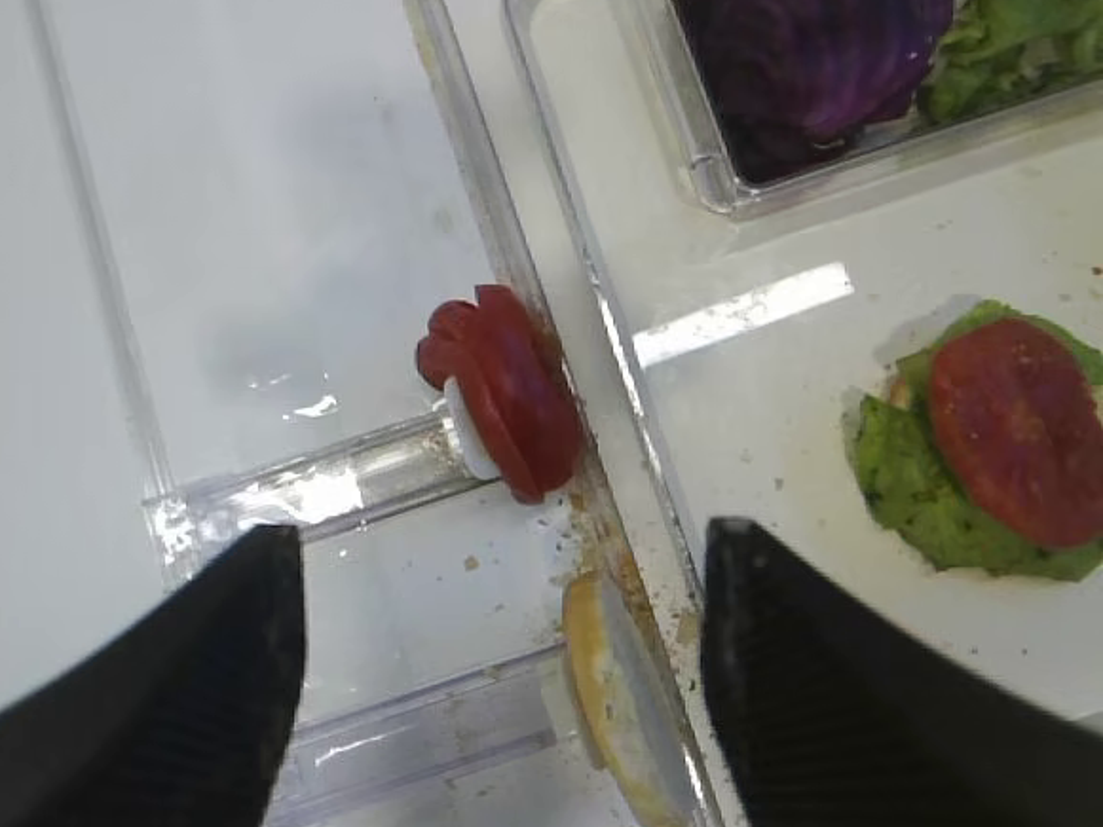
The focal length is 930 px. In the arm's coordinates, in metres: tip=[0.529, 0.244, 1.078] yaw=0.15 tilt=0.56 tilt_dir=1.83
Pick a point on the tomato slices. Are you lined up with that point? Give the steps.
Tomato slices: at (505, 393)
Going straight down, the gripper lands at: (538, 556)
Error right in the image ~ -0.010 m
Error up in the image ~ 0.057 m
Image right, in the arm's axes = (cos(yaw), sin(yaw)) = (cos(0.15), sin(0.15)) = (0.989, 0.149)
Image up, in the arm's axes = (-sin(yaw), cos(yaw)) = (-0.149, 0.989)
Move = error right * image right + error up * image up = -0.010 * (0.989, 0.149) + 0.057 * (-0.149, 0.989) = (-0.018, 0.055) m
New position = tip + move = (0.529, 0.244) + (-0.018, 0.055) = (0.511, 0.299) m
Length of the move = sqrt((-0.018)**2 + 0.055**2) = 0.058 m
Lined up (within 0.02 m)? 0.058 >= 0.02, so no
